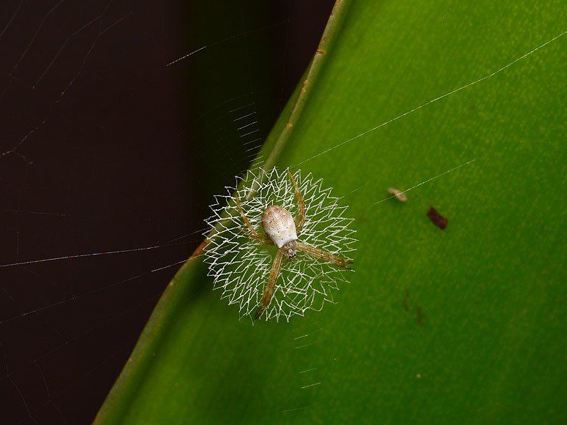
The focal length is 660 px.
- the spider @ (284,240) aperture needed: 0.4 inches
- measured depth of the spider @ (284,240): 2.5 inches
